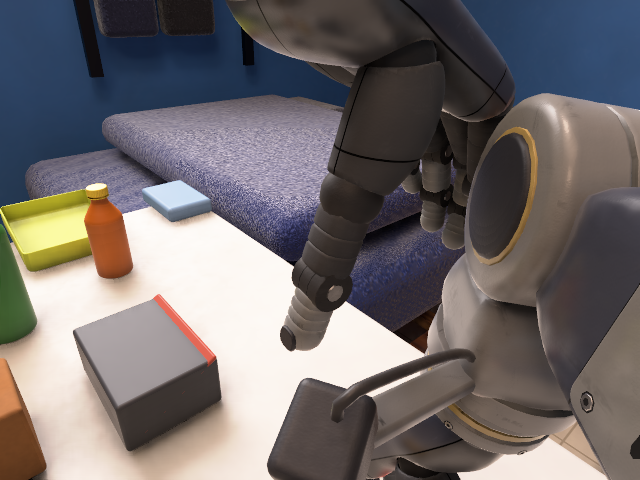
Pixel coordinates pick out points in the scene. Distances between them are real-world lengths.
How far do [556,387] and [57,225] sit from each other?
34.37 inches

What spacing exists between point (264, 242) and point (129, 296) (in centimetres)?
43.1

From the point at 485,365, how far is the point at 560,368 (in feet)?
0.158

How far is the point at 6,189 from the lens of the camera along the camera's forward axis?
6.076ft

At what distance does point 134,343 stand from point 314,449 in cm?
40.3

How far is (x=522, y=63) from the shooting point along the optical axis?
6.703 feet

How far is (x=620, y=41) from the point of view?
68.46 inches

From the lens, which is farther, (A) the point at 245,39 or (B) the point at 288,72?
(B) the point at 288,72

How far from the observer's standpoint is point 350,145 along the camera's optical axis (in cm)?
13.9

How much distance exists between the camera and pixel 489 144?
0.511ft

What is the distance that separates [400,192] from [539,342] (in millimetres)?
1044

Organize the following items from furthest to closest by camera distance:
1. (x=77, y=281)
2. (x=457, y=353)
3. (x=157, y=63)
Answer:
(x=157, y=63) → (x=77, y=281) → (x=457, y=353)

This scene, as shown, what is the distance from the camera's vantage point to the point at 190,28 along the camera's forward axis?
1952 mm

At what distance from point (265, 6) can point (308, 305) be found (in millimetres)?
97

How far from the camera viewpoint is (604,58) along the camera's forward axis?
179.6 centimetres

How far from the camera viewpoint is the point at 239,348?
1.769ft

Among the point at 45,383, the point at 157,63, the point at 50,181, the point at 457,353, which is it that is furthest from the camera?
the point at 157,63

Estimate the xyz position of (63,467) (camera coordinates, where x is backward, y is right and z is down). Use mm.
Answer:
(-398, -232, 206)

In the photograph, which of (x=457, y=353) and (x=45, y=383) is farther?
(x=45, y=383)

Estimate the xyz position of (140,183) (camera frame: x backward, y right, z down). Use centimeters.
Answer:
(-155.1, -63.3, -19.9)

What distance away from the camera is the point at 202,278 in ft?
2.207

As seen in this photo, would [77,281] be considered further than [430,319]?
No

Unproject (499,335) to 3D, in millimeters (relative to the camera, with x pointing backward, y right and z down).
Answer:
(-146, 60, 32)
